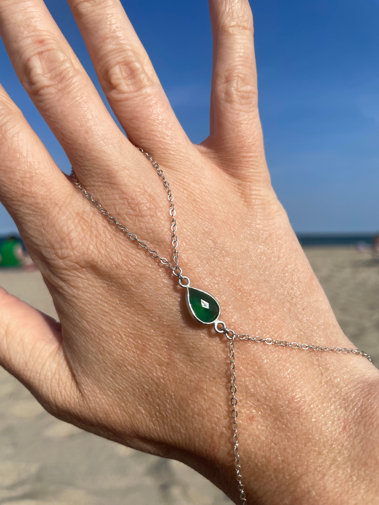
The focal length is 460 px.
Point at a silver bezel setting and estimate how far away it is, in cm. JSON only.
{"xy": [191, 310], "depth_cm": 14.2}
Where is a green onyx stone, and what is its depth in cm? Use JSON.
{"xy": [202, 306], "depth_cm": 14.3}
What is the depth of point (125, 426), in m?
0.148
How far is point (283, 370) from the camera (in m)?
0.143
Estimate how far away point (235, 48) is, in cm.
17.9
